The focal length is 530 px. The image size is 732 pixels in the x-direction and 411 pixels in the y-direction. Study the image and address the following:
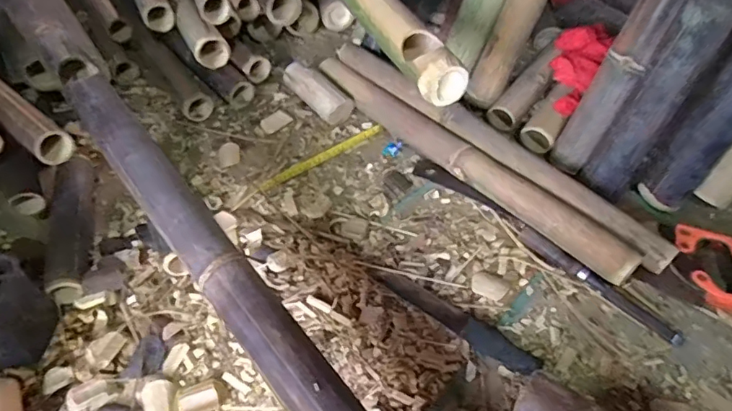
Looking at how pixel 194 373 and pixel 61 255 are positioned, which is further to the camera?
pixel 61 255

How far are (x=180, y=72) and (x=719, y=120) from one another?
0.891m

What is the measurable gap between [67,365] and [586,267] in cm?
70.4

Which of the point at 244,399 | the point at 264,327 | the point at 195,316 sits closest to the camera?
the point at 264,327

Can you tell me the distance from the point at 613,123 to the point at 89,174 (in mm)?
847

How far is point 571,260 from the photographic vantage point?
729mm

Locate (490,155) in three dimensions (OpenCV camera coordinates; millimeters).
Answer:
(195, -79, 824)

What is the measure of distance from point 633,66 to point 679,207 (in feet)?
0.725

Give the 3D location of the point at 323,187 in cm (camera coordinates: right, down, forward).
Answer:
(-7.2, -3.1, 88.4)

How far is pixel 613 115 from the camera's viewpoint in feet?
2.444

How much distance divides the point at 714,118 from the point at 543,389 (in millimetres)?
436

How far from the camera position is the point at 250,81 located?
3.372 ft

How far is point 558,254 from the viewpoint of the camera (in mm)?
741

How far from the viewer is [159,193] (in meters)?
0.671

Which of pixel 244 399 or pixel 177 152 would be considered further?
pixel 177 152

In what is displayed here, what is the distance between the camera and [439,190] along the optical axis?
2.783 ft

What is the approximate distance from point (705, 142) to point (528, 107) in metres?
0.301

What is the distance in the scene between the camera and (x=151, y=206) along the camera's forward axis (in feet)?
2.198

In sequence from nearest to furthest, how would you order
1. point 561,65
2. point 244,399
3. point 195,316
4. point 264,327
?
1. point 264,327
2. point 244,399
3. point 195,316
4. point 561,65

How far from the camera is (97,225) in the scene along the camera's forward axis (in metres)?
0.854

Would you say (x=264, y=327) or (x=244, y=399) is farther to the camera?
(x=244, y=399)

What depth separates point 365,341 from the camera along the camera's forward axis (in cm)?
70.2

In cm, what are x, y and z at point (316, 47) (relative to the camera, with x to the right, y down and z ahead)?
(-10.7, -34.2, 113.7)
